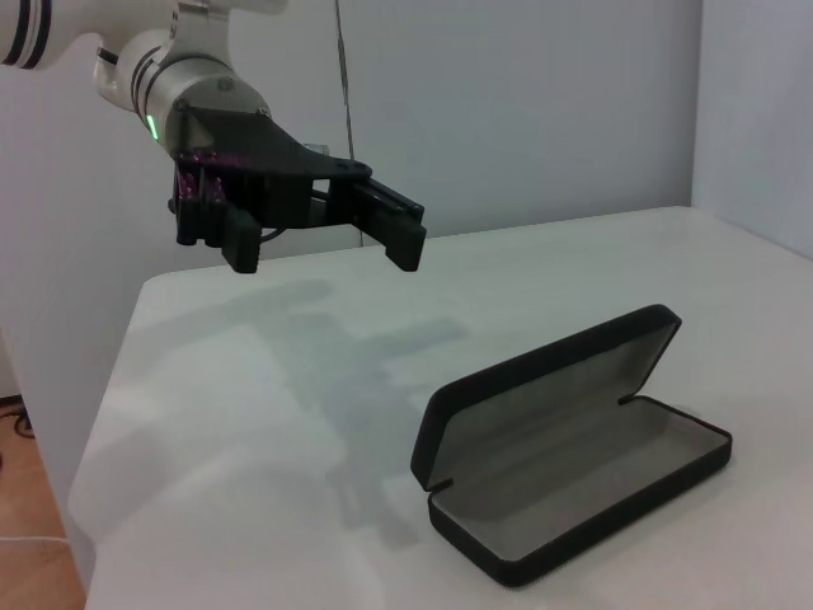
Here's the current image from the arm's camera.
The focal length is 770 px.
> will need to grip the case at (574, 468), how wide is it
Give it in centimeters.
10.0 centimeters.
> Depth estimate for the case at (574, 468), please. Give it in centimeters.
43.3 centimeters.
